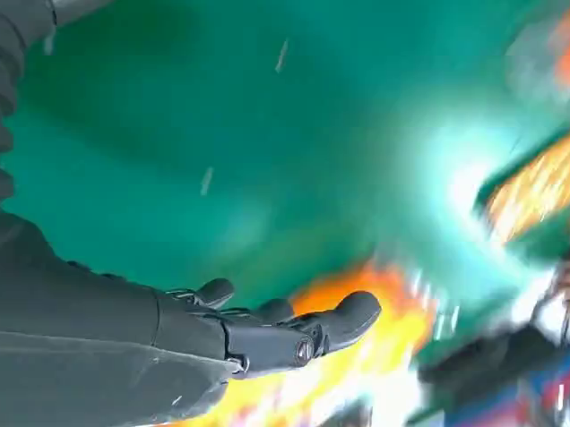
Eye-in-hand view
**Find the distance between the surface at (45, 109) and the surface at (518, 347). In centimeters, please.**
88.2

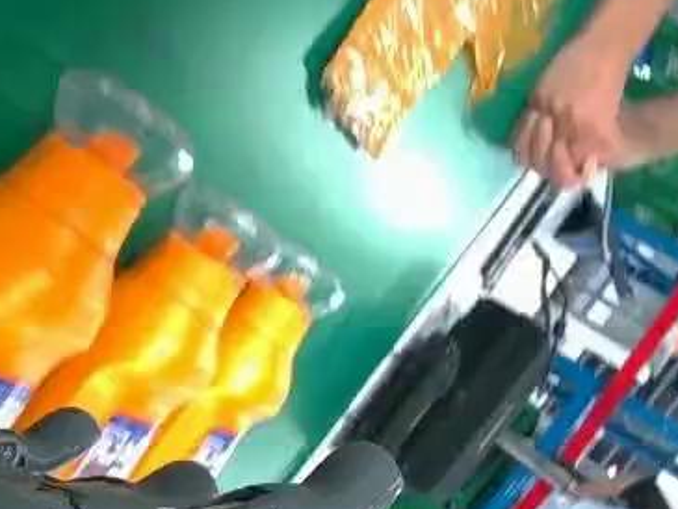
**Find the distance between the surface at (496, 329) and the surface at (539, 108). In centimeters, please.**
32.3

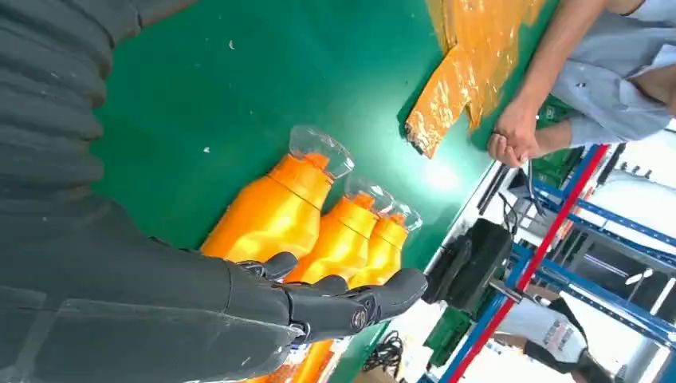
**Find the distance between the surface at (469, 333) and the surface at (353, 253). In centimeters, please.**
214.0

